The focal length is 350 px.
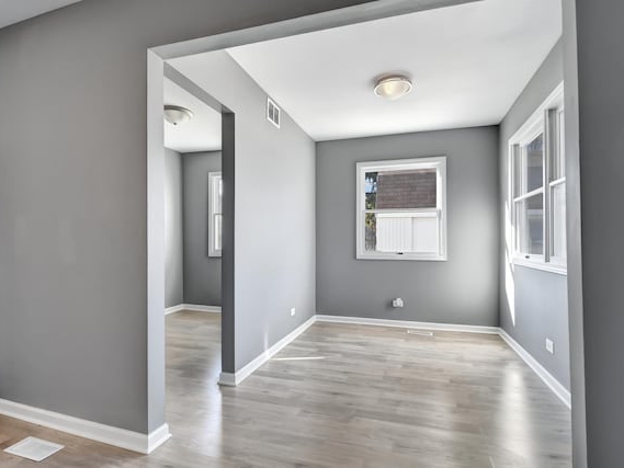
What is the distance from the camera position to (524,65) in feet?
9.95

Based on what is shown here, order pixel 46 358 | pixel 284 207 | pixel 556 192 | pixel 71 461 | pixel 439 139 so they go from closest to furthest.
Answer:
pixel 71 461 < pixel 46 358 < pixel 556 192 < pixel 284 207 < pixel 439 139

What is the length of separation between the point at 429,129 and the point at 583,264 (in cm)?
392

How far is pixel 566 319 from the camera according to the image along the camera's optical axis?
2.65 metres

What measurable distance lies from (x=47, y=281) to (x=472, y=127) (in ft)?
15.9

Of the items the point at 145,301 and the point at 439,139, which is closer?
the point at 145,301

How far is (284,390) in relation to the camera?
2813 millimetres

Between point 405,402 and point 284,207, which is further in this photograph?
point 284,207

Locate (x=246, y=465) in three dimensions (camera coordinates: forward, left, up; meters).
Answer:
(1.87, 0.35, -1.23)

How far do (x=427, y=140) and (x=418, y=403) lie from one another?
3.50 m

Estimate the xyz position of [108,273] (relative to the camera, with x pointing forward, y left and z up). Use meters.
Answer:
(2.11, 1.23, -0.24)

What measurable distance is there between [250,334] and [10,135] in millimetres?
2359

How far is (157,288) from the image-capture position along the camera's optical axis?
82.6 inches

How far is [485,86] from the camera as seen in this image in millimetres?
3438

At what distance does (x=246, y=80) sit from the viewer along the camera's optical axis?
3.18 metres

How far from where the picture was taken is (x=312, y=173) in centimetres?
513

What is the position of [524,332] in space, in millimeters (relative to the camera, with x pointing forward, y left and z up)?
(3637, -2213, -1026)

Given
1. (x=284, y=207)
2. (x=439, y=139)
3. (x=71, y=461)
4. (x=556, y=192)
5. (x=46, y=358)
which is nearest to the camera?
(x=71, y=461)

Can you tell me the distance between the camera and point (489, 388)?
2.85 metres

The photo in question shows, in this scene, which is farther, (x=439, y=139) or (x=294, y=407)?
(x=439, y=139)

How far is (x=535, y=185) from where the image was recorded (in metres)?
3.51

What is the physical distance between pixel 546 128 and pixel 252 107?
2.63 m

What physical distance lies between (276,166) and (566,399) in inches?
128
